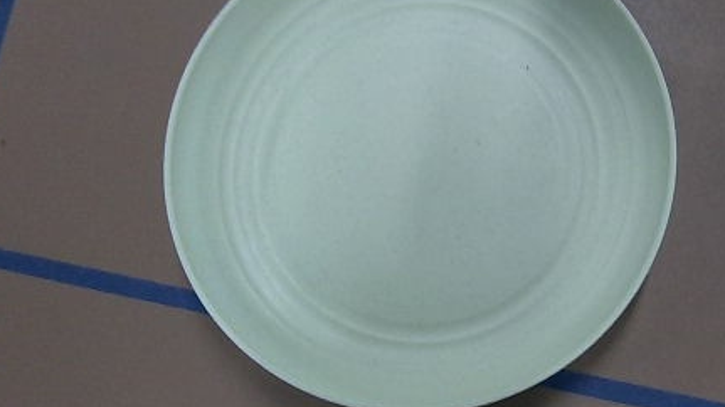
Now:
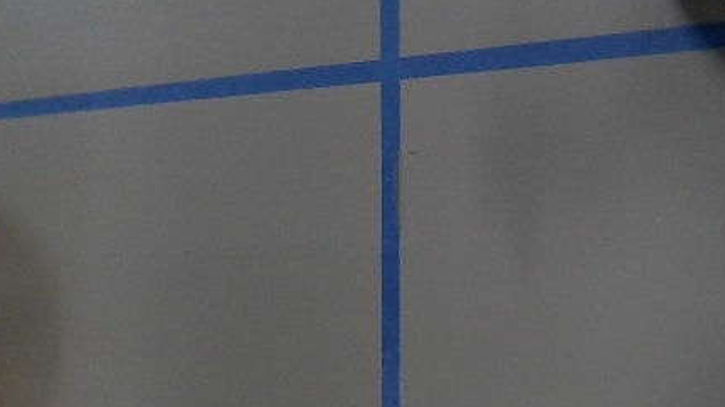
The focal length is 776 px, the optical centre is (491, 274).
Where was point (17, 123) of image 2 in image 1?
out of view
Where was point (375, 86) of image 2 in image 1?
out of view
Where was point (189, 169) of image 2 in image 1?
out of view
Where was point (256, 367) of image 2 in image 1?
out of view
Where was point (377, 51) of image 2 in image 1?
out of view
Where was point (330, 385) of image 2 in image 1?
out of view
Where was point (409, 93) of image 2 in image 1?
out of view
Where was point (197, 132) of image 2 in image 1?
out of view
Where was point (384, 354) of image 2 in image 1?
out of view
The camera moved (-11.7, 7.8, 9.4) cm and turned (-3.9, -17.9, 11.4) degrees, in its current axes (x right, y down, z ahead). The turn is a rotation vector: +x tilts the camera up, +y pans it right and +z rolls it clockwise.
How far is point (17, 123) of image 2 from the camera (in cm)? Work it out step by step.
Match in image 1: out of view, so can't triangulate
Estimated depth ≈ 45.8 cm
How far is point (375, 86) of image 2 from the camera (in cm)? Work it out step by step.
Match in image 1: out of view, so can't triangulate
Estimated depth ≈ 36.5 cm
